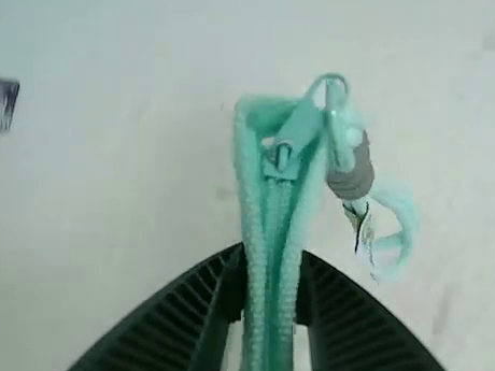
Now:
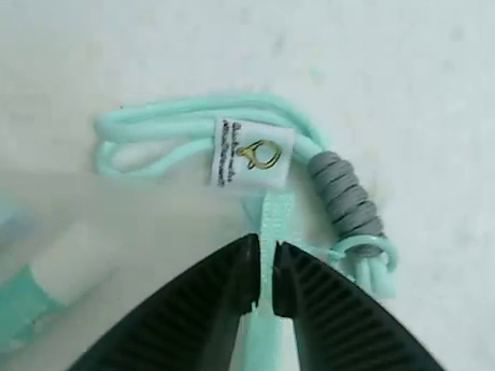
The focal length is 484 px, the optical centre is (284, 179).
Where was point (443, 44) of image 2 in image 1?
out of view
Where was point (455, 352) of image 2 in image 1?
out of view
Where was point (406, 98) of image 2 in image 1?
out of view
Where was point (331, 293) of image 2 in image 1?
on the gripper
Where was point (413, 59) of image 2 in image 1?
out of view
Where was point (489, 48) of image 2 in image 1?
out of view
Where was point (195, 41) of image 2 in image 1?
out of view
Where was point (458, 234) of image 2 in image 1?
out of view
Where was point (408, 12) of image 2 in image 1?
out of view
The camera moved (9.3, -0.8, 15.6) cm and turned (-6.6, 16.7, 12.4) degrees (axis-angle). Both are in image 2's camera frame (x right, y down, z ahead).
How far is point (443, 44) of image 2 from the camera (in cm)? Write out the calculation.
In image 1: out of view, so can't triangulate
Depth by eye: about 18.7 cm
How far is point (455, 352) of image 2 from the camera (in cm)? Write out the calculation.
In image 1: out of view, so can't triangulate
Depth by eye: about 16.7 cm
